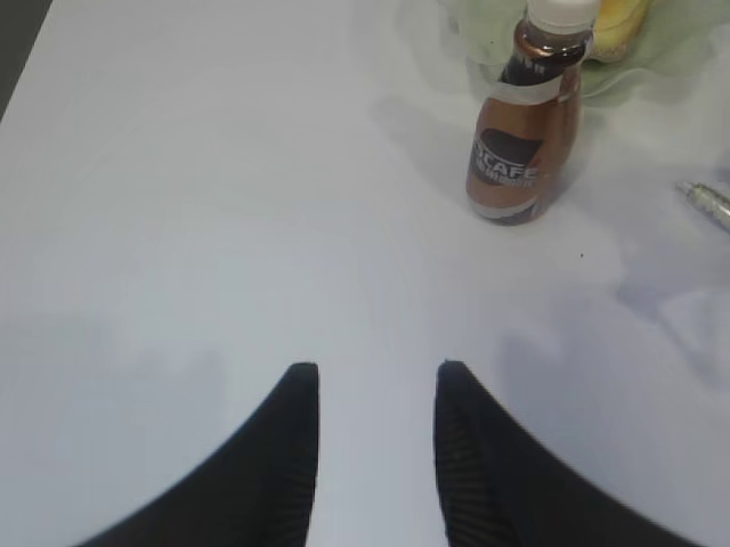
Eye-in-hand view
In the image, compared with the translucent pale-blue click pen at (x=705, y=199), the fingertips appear lower.
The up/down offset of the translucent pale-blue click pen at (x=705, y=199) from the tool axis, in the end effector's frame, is 32 millimeters down.
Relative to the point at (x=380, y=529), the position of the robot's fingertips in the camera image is higher.
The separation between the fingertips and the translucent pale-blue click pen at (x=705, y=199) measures 362 millimeters.
